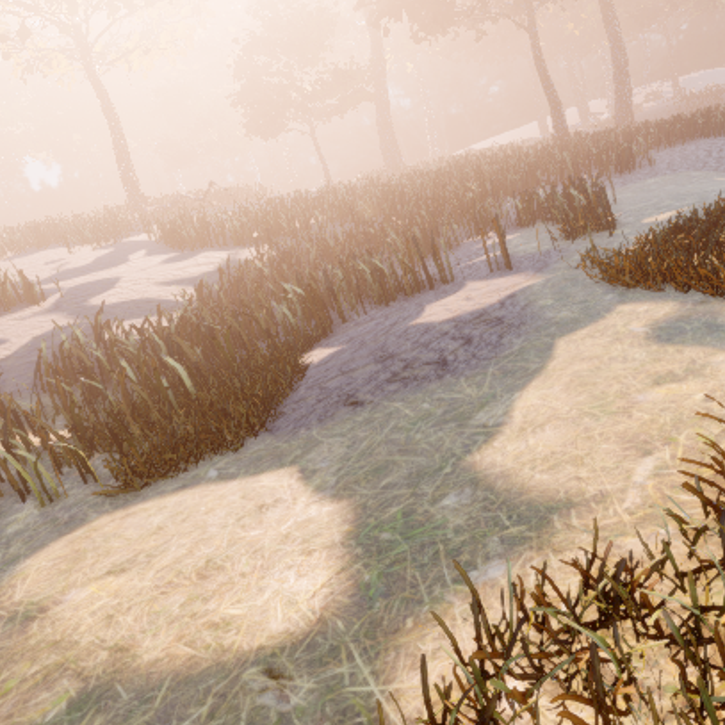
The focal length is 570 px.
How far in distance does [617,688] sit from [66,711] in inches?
125

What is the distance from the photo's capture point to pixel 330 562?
414 centimetres

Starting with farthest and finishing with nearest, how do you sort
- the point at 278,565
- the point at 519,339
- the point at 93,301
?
the point at 93,301 → the point at 519,339 → the point at 278,565

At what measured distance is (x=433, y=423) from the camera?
5691mm

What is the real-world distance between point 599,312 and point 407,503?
4.16 metres

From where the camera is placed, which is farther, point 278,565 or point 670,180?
point 670,180

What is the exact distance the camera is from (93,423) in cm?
944

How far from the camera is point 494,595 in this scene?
3249 mm

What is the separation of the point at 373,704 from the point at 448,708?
559 mm

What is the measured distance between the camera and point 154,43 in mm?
37048

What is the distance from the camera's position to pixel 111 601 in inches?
187

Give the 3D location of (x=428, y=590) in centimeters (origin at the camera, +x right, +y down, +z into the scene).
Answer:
(42, 135, 349)

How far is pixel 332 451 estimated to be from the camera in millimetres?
5915

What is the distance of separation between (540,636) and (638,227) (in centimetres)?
1049

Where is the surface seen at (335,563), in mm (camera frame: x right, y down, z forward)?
(-153, 1375, 4097)

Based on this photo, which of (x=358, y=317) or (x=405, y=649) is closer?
(x=405, y=649)

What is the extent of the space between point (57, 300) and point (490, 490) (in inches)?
706

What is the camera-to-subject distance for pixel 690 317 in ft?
19.7

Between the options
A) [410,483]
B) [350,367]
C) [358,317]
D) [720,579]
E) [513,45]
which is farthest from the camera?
[513,45]

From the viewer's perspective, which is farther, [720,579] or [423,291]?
[423,291]

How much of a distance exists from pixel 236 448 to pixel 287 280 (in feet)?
31.6

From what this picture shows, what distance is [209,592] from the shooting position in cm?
436

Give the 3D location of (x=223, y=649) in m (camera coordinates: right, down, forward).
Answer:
(-0.81, 1.72, 3.71)
